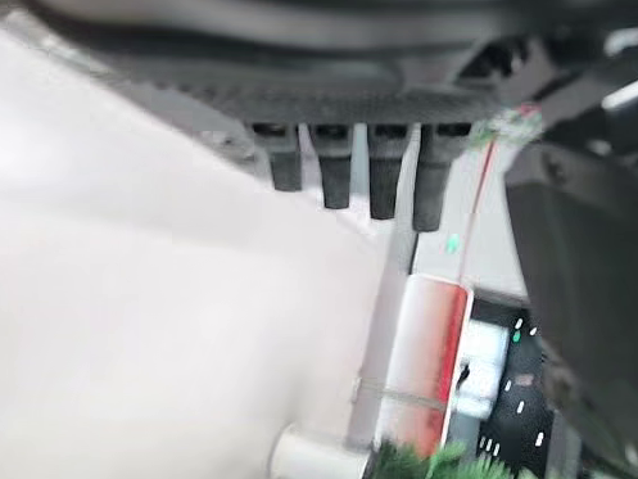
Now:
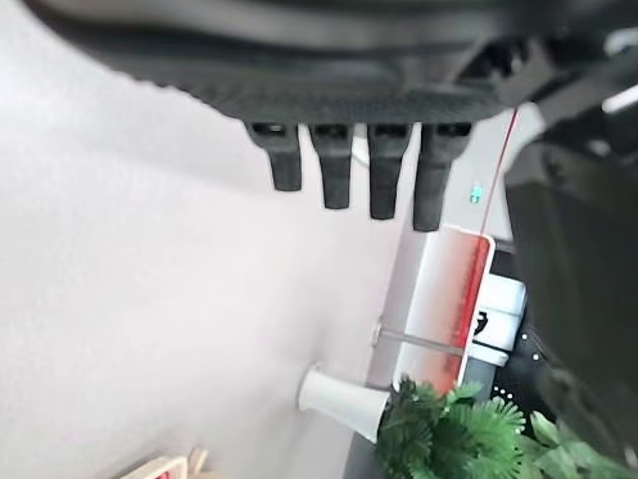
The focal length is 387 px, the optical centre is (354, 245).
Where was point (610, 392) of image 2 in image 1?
on the gripper
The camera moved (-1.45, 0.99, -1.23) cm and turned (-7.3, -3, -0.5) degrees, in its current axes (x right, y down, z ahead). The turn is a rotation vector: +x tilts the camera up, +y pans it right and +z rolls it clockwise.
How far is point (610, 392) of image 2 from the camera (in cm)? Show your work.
Match in image 1: it moves with the camera, so can't triangulate
Depth by eye ≈ 7.5 cm
